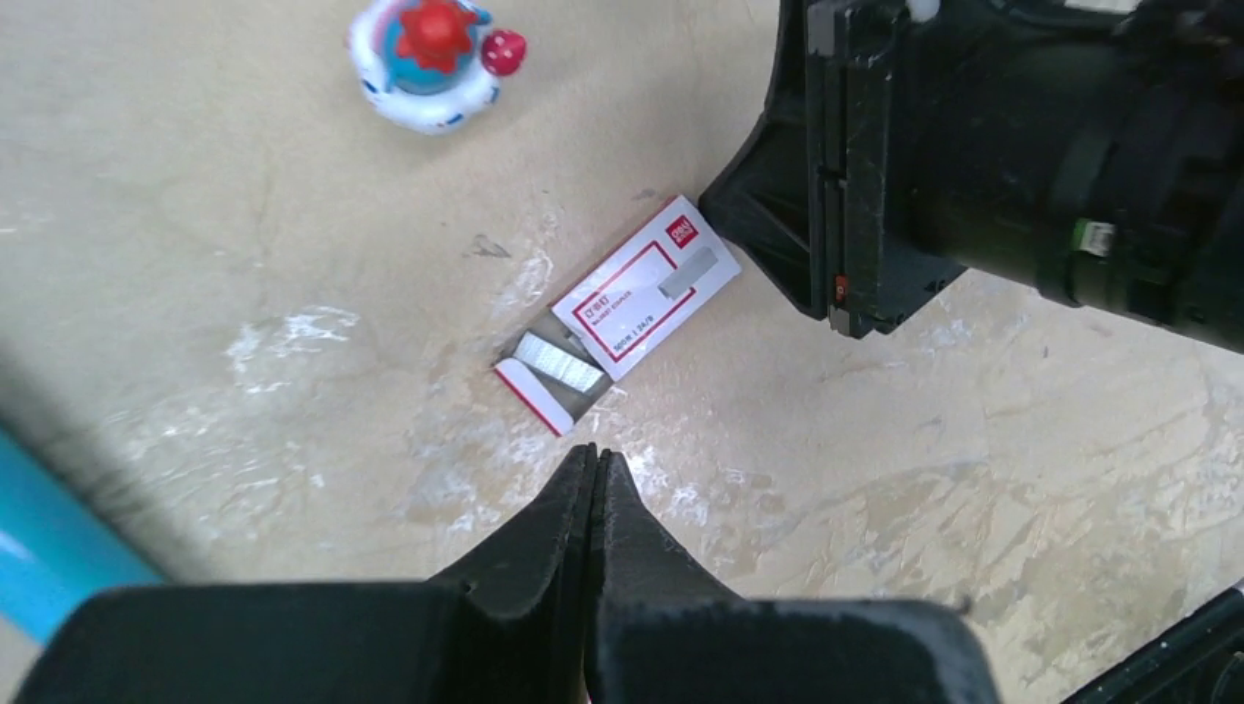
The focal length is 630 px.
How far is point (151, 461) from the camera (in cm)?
21.9
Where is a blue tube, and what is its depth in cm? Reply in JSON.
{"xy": [66, 558], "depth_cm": 19.3}
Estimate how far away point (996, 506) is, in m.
0.317
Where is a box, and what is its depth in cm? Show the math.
Position in the image: (666, 270)
Opposite edges: (523, 400), (711, 227)
Size in the image = √((711 − 523)² + (400 − 227)²) = 255 px
Real size ≈ 10.0 cm
Depth = focal length × real size ÷ size in the image = 630 × 10.0 ÷ 255 = 24.7 cm
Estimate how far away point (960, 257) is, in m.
0.151
